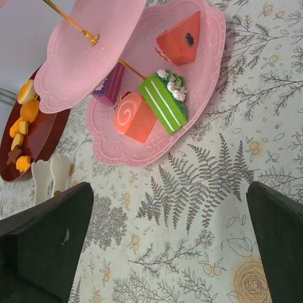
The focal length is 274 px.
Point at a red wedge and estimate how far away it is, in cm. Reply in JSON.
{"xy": [178, 38], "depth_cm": 33.5}
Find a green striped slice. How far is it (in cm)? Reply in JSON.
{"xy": [163, 101], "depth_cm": 31.8}
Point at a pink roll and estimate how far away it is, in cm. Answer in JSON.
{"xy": [131, 118], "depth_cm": 34.4}
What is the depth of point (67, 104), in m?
0.293
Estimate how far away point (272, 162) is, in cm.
24.7
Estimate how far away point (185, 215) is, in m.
0.293
